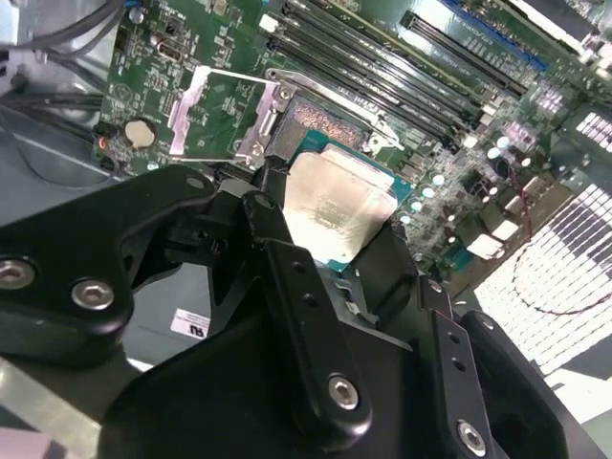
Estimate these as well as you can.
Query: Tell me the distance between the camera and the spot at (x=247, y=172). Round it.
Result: 29 centimeters, roughly.
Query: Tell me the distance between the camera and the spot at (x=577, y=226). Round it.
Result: Depth: 24 centimeters.
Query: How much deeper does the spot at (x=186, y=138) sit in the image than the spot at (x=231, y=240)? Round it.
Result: Looks like 17 centimeters.
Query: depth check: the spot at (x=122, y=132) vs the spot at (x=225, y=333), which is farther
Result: That's the spot at (x=122, y=132).
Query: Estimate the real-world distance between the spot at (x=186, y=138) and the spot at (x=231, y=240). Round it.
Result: Just about 19 centimeters.
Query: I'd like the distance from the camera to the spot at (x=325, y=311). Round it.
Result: Around 8 centimeters.
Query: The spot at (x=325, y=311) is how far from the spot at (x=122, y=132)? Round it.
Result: It's about 25 centimeters.
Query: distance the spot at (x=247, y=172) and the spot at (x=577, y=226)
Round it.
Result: roughly 23 centimeters
